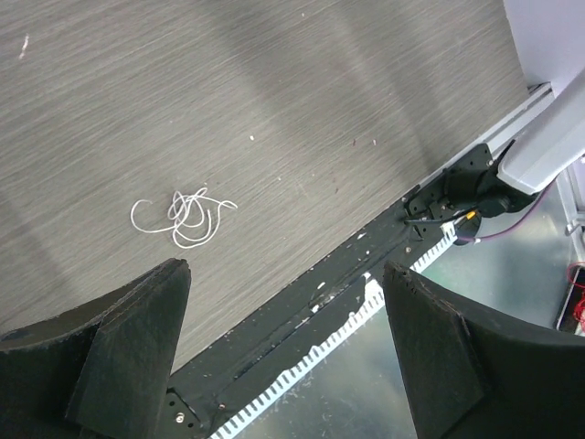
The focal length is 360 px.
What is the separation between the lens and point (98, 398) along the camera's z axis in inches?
3.04

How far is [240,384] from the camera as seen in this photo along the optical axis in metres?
0.469

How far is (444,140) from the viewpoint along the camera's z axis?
580 millimetres

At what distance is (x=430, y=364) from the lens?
9.9 cm

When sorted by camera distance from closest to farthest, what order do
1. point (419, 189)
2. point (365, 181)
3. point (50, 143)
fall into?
point (50, 143) → point (365, 181) → point (419, 189)

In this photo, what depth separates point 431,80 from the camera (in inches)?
21.92

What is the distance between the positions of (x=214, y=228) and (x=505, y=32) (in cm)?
60.0

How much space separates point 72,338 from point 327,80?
1.547ft

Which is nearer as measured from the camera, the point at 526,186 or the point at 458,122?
the point at 526,186

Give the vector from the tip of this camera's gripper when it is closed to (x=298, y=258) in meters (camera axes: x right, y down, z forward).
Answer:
(0.010, 0.032, 0.340)

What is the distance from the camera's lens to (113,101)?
0.377 metres

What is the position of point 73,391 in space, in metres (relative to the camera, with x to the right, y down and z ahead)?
(-0.042, 0.033, 0.068)

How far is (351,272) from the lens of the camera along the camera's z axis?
529 millimetres

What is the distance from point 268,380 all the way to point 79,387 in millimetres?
454

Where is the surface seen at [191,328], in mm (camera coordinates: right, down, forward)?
(-125, 131, 437)

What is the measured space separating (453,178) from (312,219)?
24.4 cm

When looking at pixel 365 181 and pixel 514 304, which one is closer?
pixel 365 181

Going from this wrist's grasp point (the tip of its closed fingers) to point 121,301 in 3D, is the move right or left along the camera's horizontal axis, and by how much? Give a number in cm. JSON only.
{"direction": "left", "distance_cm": 4.3}

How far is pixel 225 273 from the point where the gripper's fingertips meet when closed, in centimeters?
31.3

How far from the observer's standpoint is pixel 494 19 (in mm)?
602

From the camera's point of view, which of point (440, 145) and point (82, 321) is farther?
point (440, 145)

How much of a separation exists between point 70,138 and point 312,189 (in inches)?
11.22

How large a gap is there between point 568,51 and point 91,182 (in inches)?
30.75

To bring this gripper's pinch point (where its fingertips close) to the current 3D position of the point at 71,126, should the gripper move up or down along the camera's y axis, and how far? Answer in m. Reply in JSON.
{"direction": "up", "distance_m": 0.115}

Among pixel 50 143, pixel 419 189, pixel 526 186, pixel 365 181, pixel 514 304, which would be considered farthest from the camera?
pixel 514 304

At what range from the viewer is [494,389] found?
0.223 ft

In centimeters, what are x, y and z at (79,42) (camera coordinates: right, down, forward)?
(-21.7, -18.1, 35.9)
